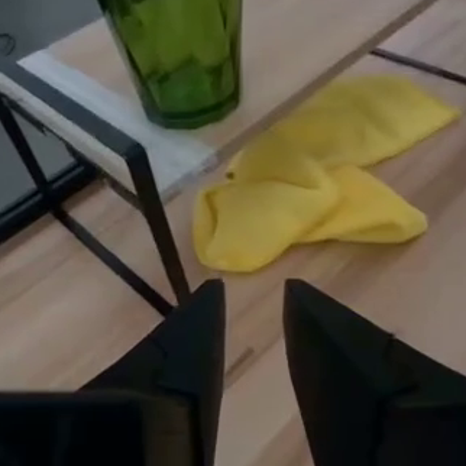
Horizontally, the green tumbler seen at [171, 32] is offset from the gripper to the left.
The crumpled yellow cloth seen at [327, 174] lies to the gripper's right.
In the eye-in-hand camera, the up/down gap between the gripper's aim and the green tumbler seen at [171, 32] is 65mm up.
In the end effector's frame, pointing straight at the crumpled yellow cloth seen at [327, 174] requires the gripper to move down.
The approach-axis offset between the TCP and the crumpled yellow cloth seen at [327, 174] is 260mm.
